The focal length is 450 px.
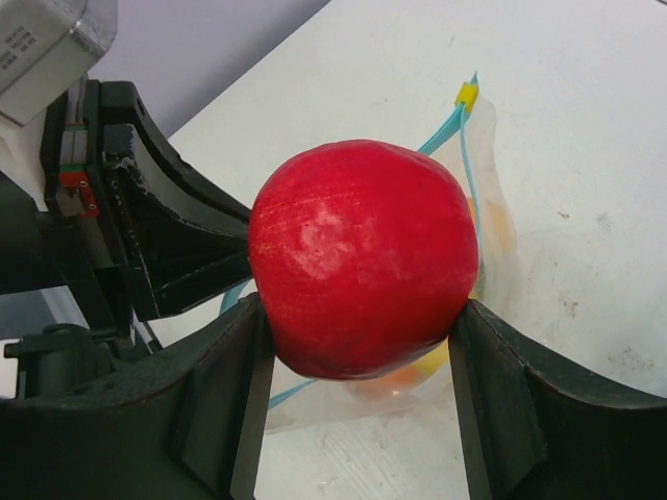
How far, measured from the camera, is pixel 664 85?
460 mm

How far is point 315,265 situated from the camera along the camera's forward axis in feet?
0.374

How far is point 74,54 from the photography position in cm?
13.2

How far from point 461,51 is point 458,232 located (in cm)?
51.1

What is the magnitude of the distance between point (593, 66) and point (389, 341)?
52.7cm

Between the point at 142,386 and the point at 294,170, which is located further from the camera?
the point at 294,170

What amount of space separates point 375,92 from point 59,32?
483mm

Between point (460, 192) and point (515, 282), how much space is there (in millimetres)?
343

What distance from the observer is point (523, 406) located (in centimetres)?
7.3

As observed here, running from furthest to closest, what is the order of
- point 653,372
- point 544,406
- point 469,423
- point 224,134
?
1. point 224,134
2. point 653,372
3. point 469,423
4. point 544,406

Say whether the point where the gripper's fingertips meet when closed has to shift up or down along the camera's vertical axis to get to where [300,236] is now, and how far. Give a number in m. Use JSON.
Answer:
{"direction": "up", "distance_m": 0.021}

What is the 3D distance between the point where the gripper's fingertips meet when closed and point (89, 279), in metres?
0.111

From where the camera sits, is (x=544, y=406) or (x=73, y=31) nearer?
(x=544, y=406)

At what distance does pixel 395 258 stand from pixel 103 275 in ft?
0.471

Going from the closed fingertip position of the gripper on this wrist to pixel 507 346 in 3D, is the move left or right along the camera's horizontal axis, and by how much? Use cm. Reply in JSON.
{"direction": "right", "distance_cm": 2.7}

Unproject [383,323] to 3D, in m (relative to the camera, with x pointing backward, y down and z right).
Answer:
(-0.116, 0.019, 0.013)

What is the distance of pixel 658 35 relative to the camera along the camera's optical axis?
0.482m

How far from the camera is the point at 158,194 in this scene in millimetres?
183

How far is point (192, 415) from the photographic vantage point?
0.076m

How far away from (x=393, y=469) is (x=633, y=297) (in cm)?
27.7

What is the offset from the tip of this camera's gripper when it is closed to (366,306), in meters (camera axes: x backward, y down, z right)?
(0.035, -0.004, -0.001)

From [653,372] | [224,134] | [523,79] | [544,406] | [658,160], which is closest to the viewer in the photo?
[544,406]

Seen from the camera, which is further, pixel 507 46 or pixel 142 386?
pixel 507 46

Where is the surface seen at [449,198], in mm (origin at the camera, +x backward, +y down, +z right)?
(-126, -15, 33)

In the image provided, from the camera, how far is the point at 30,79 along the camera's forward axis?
13.3 cm

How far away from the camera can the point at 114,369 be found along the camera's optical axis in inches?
17.01

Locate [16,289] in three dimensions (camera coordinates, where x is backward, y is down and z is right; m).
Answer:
(-0.192, 0.016, -0.127)
